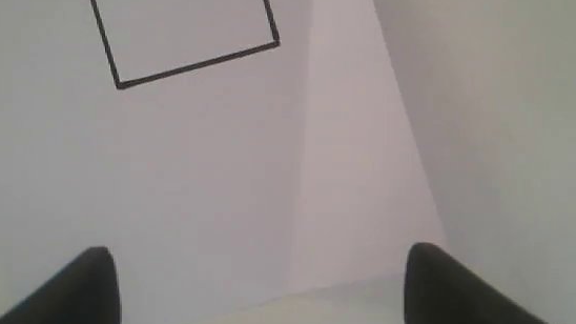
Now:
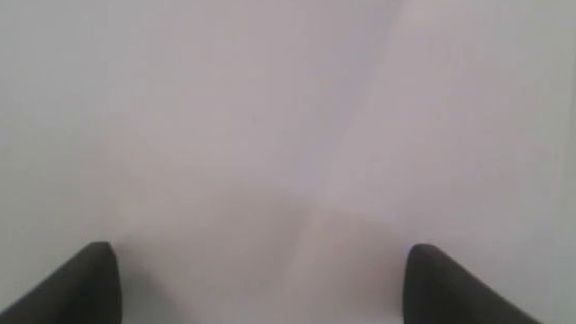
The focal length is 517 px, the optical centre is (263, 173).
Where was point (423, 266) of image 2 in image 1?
on the gripper
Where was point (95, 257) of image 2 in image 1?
on the gripper
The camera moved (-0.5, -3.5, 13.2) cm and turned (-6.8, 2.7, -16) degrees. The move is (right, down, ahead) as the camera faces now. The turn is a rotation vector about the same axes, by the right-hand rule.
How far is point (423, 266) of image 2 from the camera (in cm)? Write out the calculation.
Same point in image 1: it moves with the camera, so can't triangulate
Depth ~ 10.9 cm
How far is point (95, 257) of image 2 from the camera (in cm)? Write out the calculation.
Same point in image 1: it moves with the camera, so can't triangulate
Depth ~ 10.6 cm
